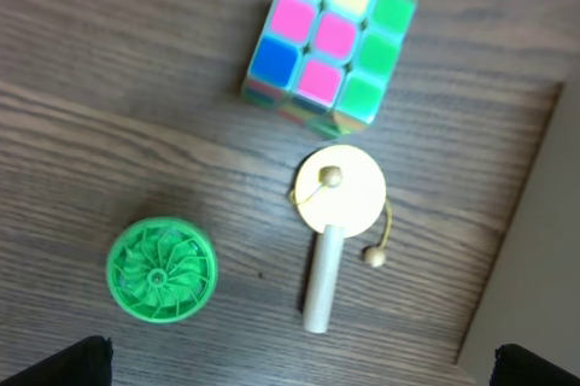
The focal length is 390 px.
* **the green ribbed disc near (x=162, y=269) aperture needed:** 5 cm
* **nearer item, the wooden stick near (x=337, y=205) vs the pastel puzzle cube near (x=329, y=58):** The pastel puzzle cube
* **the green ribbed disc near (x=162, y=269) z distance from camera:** 18 cm
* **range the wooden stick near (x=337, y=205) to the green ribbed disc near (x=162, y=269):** 9 cm
